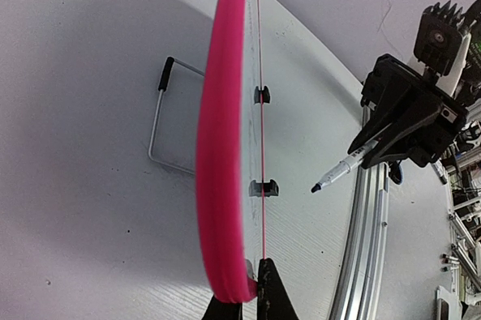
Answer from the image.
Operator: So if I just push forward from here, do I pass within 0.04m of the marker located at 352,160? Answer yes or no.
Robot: No.
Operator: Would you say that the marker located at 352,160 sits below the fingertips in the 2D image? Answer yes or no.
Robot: No.
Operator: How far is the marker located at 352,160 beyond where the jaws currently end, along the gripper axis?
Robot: 9.0cm.
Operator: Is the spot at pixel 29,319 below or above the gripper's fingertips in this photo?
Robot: Below.
